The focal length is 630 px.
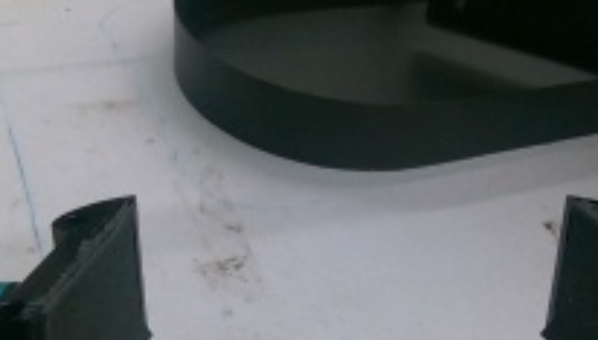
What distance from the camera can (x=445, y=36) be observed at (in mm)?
344

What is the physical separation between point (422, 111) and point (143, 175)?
10.4cm

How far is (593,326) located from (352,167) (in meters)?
0.15

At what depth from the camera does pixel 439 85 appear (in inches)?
11.86

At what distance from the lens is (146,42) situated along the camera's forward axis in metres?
0.31

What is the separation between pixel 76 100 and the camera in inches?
10.35

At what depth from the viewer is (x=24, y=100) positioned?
25.9 centimetres

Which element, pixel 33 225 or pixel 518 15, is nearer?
pixel 33 225

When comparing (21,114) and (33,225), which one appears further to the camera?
(21,114)

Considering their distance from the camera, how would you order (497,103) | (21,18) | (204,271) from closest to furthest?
(204,271) → (497,103) → (21,18)

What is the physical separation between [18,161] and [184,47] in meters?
0.08

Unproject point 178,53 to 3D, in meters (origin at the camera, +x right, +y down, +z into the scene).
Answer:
(-0.050, -0.048, 0.268)

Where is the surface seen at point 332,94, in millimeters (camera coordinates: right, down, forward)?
(15, -33, 286)

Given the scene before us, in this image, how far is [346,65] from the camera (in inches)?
12.09

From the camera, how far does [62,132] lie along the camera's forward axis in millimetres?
245

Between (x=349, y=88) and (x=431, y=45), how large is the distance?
68mm

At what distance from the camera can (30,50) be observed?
11.37 inches

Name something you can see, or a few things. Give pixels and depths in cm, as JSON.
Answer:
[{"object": "tray wall", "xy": [375, 114], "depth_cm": 22.9}]
